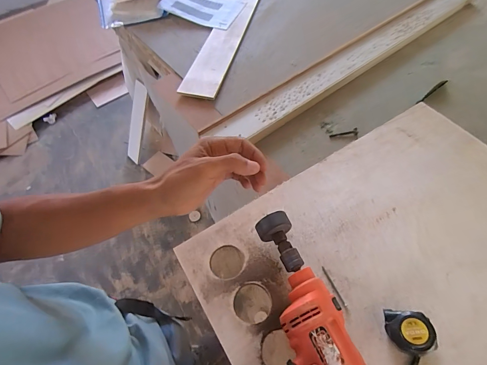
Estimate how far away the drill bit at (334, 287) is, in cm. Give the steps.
Edges: (321, 266), (344, 307)
True size ≈ 8.2 cm
Apparent size = √((344 − 321)² + (307 − 266)²) = 47 px
Focal length ≈ 300 px
Depth = focal length × true size / apparent size = 300 × 8.2 / 47 = 52.3 cm
